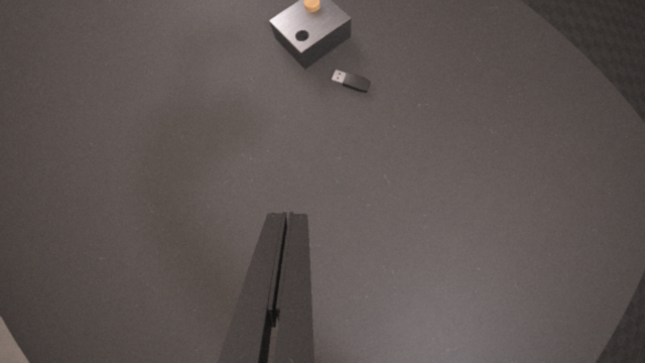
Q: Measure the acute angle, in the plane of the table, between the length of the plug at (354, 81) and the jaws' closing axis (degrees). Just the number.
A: 20
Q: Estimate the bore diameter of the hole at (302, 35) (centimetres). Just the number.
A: 1.4
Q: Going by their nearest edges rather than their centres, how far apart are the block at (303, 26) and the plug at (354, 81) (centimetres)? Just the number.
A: 2.3
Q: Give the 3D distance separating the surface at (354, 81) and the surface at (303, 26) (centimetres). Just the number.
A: 7.4
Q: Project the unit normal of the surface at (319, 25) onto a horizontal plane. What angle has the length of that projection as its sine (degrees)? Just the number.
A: 0
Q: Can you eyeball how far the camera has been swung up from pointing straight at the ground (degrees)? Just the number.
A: 8
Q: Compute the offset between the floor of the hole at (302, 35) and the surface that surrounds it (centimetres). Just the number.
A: 1.7
